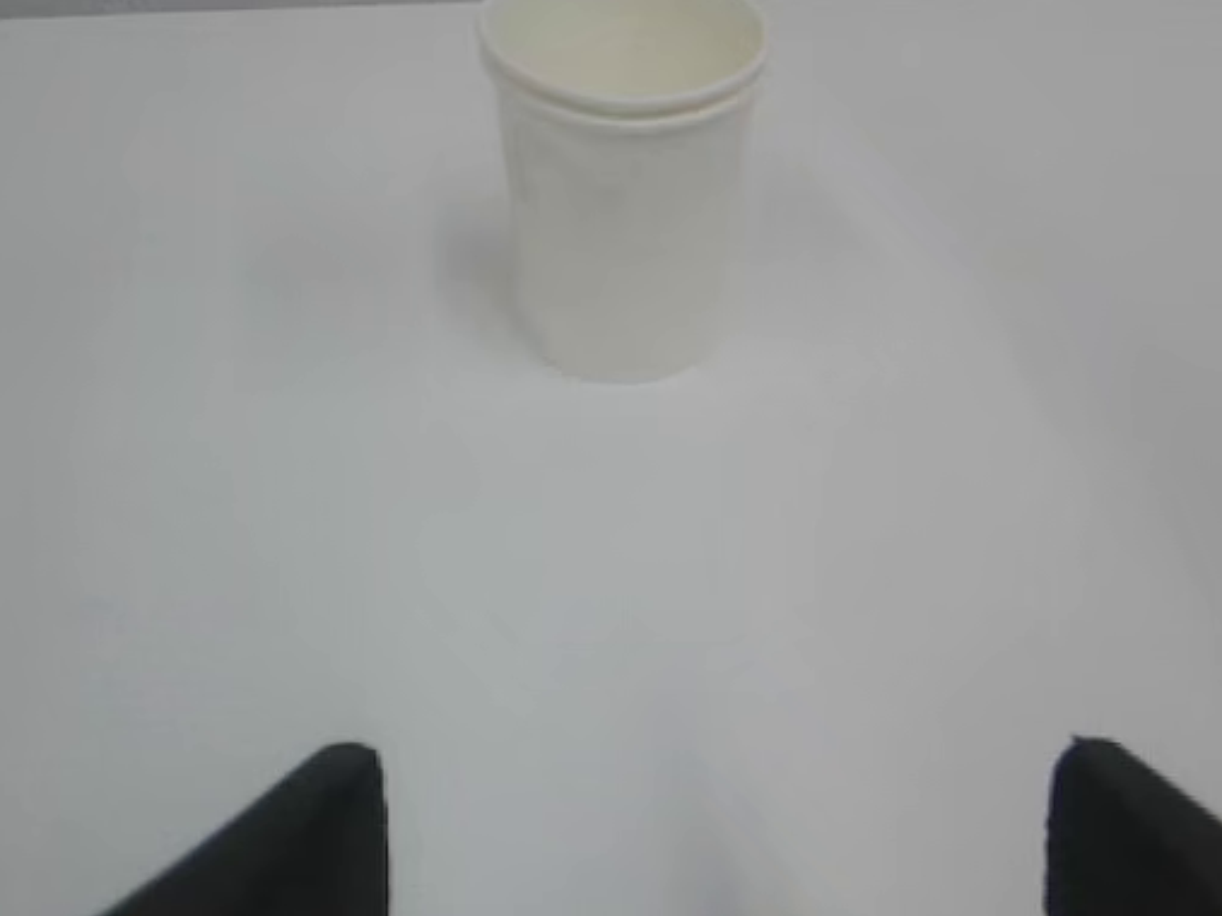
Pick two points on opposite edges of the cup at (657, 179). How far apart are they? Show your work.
Actual span ≈ 5.5 cm
Edge pixels: (507, 179), (741, 179)
Span in the image = 741 − 507 = 234 px
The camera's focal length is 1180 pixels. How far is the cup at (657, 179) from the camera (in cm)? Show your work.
Distance from the camera = focal length × actual span ÷ span in the image = 1180 × 5.5 ÷ 234 = 27.7 cm
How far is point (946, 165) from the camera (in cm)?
40.9
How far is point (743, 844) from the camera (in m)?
0.221
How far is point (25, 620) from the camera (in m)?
0.248
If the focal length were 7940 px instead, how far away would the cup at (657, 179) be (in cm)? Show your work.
Distance from the camera = focal length × actual span ÷ span in the image = 7940 × 5.5 ÷ 234 = 186.6 cm
